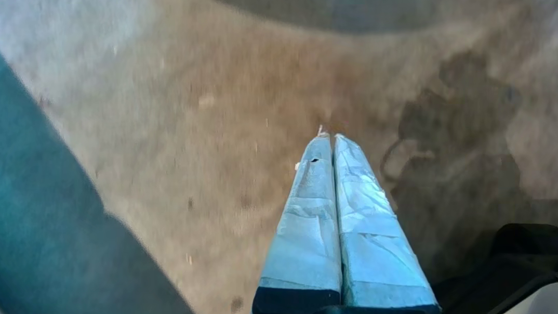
Q1. Say the depth of the surface at <254, 223>.
(1) 32.2 centimeters
(2) 55.2 centimeters
A1. 2

Q2. I want to know how far the surface at <177, 142> is from the surface at <306, 99>.
(1) 12.7 centimeters
(2) 22.0 centimeters
A2. 2

Q3. How much distance separates the camera from the surface at <87, 28>?
(1) 56.1 centimeters
(2) 31.1 centimeters
(3) 9.6 centimeters
(4) 17.3 centimeters
A3. 1

Q4. Quick one: depth of the surface at <153, 236>?
(1) 218.6 centimeters
(2) 111.4 centimeters
(3) 28.9 centimeters
(4) 56.7 centimeters
A4. 4

